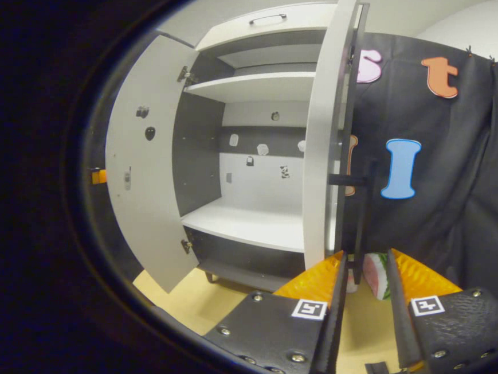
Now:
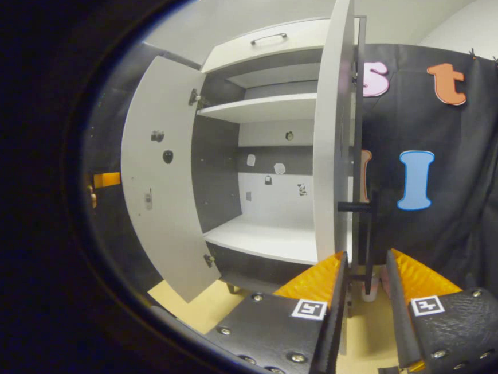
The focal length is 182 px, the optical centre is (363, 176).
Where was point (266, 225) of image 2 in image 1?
[245, 209]
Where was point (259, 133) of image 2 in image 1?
[244, 113]
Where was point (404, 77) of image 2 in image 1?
[398, 66]
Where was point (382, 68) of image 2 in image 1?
[376, 56]
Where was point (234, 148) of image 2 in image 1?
[218, 127]
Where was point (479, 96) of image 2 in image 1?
[471, 92]
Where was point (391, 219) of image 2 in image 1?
[373, 207]
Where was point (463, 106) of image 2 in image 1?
[454, 99]
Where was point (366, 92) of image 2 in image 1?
[359, 78]
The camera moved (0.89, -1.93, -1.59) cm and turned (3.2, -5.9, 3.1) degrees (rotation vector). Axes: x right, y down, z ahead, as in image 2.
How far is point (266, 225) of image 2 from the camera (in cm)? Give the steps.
In image 1: (245, 209)
Lens distortion: too large to triangulate
Depth by eye: about 50.7 cm
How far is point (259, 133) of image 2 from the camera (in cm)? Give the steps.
In image 1: (244, 113)
Lens distortion: too large to triangulate
Depth by eye: about 51.2 cm
